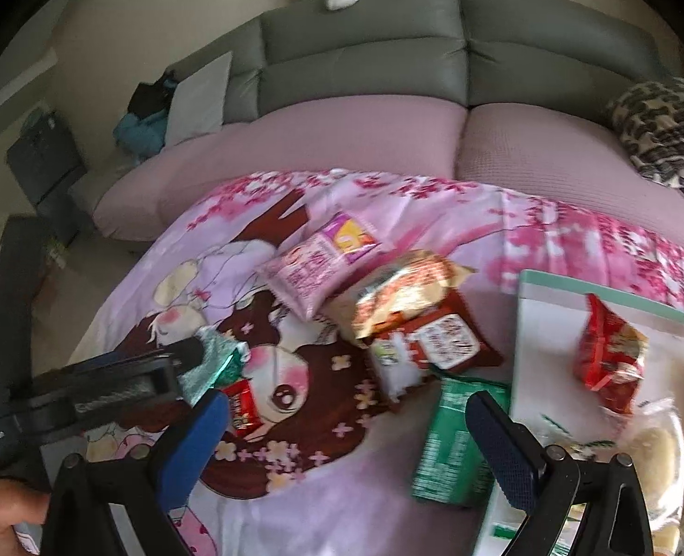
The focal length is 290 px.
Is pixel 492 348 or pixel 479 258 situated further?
pixel 479 258

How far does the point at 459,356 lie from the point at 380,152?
396 millimetres

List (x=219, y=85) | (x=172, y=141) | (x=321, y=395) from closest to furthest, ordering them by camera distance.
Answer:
(x=321, y=395) < (x=219, y=85) < (x=172, y=141)

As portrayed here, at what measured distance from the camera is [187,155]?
2.719 feet

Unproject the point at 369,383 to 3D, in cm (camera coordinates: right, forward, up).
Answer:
(1.9, 18.1, -7.0)

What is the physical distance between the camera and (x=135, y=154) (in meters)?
1.092

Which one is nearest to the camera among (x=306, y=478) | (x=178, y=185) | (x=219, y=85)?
(x=306, y=478)

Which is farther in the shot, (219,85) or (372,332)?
(219,85)

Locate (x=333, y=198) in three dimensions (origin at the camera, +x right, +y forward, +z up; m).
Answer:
(-0.011, 0.333, 0.096)

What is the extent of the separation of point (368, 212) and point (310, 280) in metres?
0.119

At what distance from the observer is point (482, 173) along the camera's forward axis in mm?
365

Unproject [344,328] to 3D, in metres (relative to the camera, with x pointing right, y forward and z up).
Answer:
(0.002, 0.186, -0.033)

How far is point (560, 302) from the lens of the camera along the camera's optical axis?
0.579ft

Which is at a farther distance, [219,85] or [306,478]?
[219,85]

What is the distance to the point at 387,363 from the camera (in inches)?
6.42

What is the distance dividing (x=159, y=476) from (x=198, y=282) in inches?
9.89

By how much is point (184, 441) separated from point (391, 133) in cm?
57.3

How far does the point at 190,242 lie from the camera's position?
34.2cm

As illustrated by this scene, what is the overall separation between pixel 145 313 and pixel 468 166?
49.5 cm

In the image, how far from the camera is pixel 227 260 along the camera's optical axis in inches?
11.13

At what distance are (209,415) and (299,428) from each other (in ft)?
0.327

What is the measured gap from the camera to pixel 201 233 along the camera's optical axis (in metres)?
0.350

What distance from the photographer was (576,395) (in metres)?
0.131
